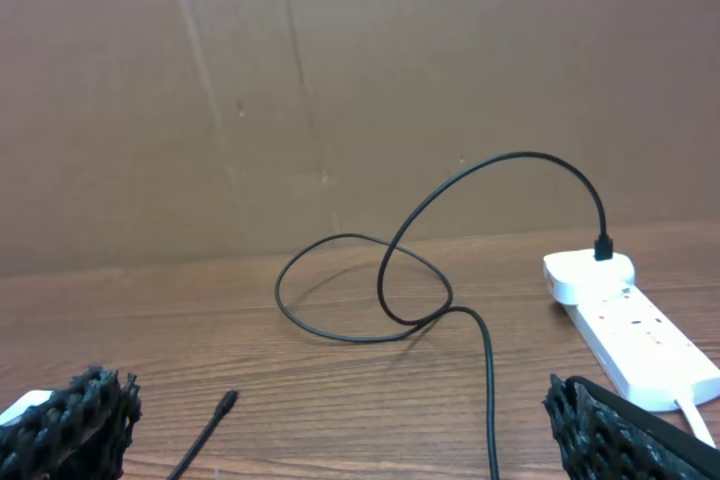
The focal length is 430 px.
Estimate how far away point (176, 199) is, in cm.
69.4
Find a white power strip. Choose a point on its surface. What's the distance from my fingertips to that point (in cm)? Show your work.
Where the fingertips would meet: at (348, 396), depth: about 9.5 cm
White power strip: at (666, 375), depth: about 30.0 cm
Ahead = object depth - fingertip depth = 30.0 - 9.5 = 20.5 cm
Right of the fingertips: about 22.2 cm
Down from the fingertips: about 6.1 cm
Distance = sqrt(ahead^2 + right^2 + down^2) = sqrt(20.5^2 + 22.2^2 + 6.1^2) = 30.8 cm
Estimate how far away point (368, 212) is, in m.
0.64
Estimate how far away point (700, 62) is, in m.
0.48
